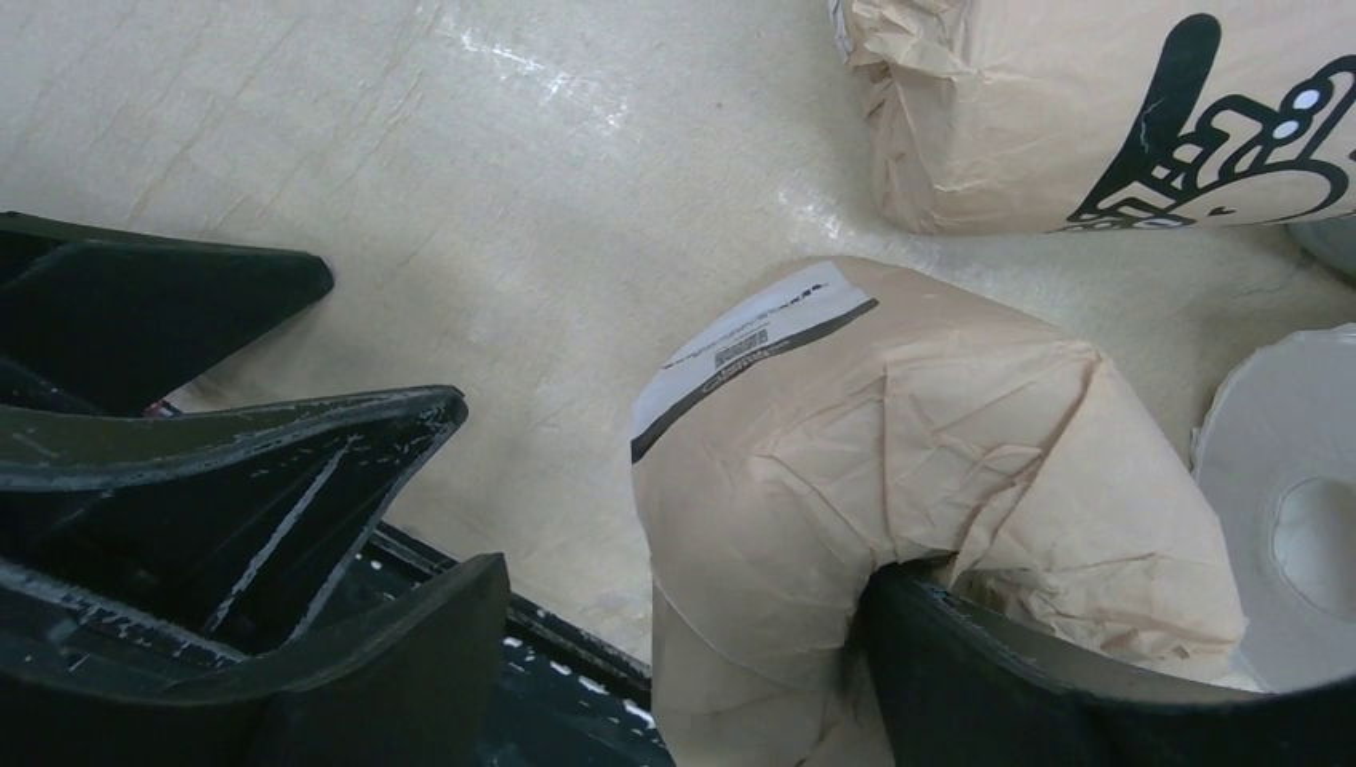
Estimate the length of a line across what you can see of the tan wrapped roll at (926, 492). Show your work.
Real size ~ 8.3 cm
Edges: (651, 569), (1157, 428)
Size in the image = sqrt((1157 - 651)**2 + (569 - 428)**2) = 525 px
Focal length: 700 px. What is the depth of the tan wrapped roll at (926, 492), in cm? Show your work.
Depth = focal length * real size / size in the image = 700 * 8.3 / 525 = 11.1 cm
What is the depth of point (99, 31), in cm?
22.6
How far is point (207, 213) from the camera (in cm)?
23.7
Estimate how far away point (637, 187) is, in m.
0.224
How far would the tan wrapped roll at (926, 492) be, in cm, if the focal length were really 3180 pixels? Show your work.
Depth = focal length * real size / size in the image = 3180 * 8.3 / 525 = 50.3 cm
